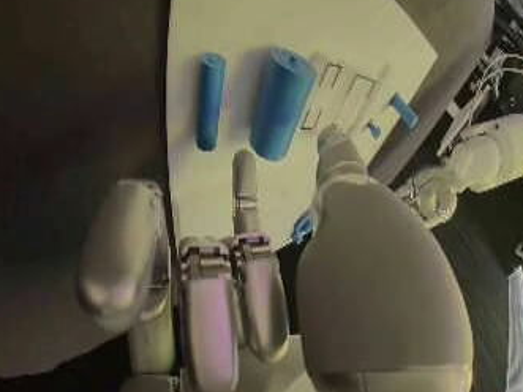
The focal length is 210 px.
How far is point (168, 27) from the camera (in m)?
0.081
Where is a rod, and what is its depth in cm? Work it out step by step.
Location: (212, 100)
Edges: (205, 151), (213, 55)
Size in the image = √((213 - 205)² + (151 - 55)²) = 96 px
Physical size ≈ 4.9 cm
Distance = focal length · physical size / size in the image = 210 · 4.9 / 96 = 10.7 cm
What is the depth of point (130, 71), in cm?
8.3
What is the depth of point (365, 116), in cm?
25.9
